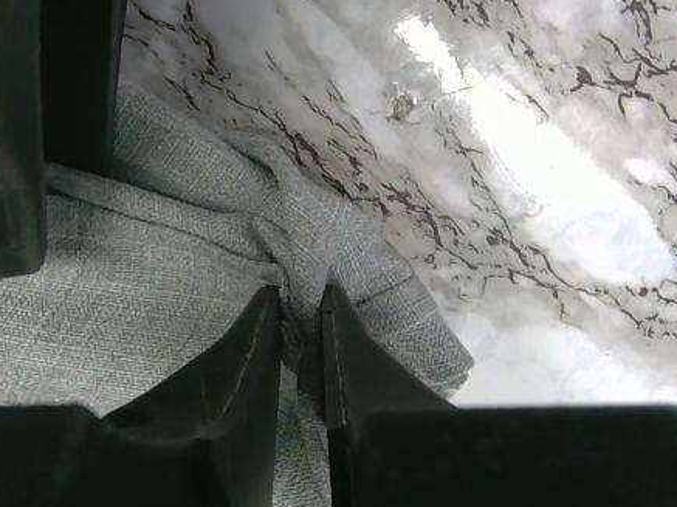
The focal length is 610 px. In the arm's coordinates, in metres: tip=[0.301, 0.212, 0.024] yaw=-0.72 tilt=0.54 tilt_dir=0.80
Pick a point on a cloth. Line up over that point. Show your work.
Cloth: at (205, 217)
Spot straight below the gripper: (303, 302)
Gap right in the image ≈ -0.022 m
Gap up in the image ≈ 0.022 m
Image right, in the arm's axes = (cos(yaw), sin(yaw)) = (cos(-0.72), sin(-0.72)) = (0.752, -0.659)
Image up, in the arm's axes = (-sin(yaw), cos(yaw)) = (0.659, 0.752)
Move = gap right · image right + gap up · image up = -0.022 · (0.752, -0.659) + 0.022 · (0.659, 0.752) = (-0.002, 0.031) m
New position = tip + move = (0.301, 0.212) + (-0.002, 0.031) = (0.299, 0.243) m
Length of the move = √((-0.002)² + 0.031²) = 0.031 m
Lined up before the move (within 0.02 m)? 0.031 ≥ 0.02, so no
